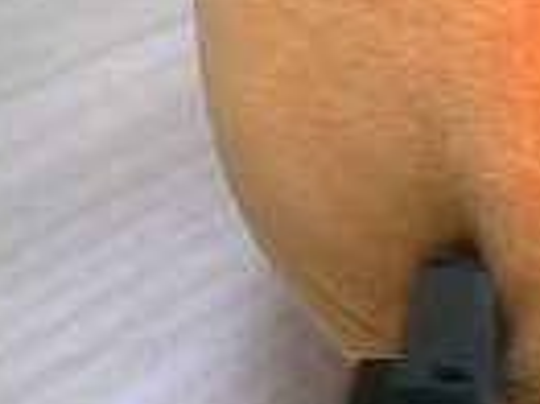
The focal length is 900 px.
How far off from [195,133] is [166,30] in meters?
0.036

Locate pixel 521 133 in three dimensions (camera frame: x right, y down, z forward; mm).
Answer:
(23, -6, 79)

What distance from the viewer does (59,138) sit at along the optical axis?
0.698 feet

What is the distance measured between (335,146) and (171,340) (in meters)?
0.097

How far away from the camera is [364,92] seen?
0.087 meters

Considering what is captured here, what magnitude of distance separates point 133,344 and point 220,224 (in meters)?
0.033

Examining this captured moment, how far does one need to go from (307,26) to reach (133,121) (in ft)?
0.426

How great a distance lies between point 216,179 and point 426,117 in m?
0.125

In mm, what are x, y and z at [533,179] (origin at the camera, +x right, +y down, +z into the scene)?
(24, -2, 79)

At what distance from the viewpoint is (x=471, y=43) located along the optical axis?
0.080 m

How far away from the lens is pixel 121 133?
21.4 cm

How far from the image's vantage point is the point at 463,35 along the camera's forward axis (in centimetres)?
8.0

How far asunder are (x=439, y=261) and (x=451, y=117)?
0.015 meters

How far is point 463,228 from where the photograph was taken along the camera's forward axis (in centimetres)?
8.7

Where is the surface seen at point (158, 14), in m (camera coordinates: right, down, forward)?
(-0.026, -0.047, 0.240)

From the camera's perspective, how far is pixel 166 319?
0.183m

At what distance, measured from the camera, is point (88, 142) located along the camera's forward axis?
0.212m

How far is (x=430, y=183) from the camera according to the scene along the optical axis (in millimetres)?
86
